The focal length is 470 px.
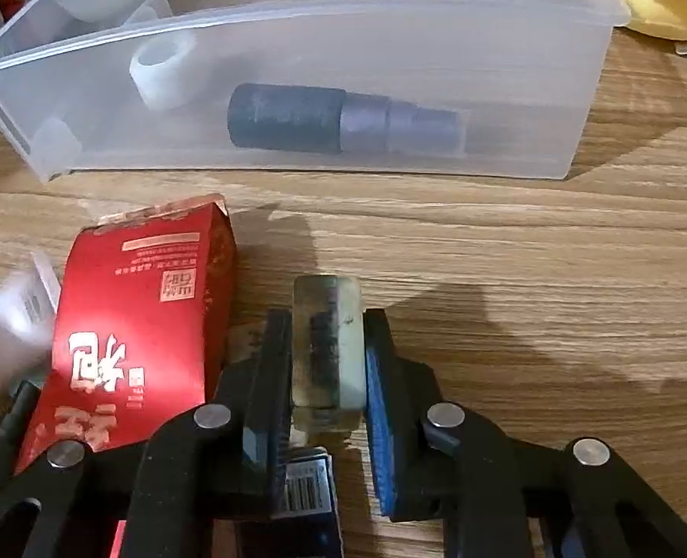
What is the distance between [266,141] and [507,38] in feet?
0.32

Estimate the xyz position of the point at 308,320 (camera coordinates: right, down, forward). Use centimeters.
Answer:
(-0.8, 1.0, 11.4)

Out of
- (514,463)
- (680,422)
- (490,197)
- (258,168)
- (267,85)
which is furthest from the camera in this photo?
(258,168)

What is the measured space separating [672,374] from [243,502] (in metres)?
0.13

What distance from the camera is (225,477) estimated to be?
7.2cm

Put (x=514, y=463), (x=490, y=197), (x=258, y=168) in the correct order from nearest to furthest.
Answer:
(x=514, y=463) → (x=490, y=197) → (x=258, y=168)

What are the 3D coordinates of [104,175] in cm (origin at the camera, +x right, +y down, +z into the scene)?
(-11.6, -4.7, 20.6)

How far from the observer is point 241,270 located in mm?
166

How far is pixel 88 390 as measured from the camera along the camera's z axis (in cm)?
11.8

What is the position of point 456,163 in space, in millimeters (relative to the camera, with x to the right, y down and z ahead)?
(42, -42, 167)

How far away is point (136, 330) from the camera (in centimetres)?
12.5

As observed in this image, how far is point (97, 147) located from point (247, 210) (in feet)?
0.27

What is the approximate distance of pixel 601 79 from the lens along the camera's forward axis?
19.2 cm

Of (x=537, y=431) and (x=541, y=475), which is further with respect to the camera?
(x=537, y=431)

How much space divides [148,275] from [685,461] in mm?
171

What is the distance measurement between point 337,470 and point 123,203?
0.15 m

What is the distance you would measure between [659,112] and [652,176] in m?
0.04

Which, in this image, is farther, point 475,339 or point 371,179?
point 371,179

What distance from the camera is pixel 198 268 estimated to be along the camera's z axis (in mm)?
133

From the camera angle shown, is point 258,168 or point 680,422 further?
point 258,168

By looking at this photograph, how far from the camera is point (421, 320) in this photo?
0.15 m

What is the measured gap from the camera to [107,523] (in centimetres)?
6.7

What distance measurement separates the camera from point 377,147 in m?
0.17
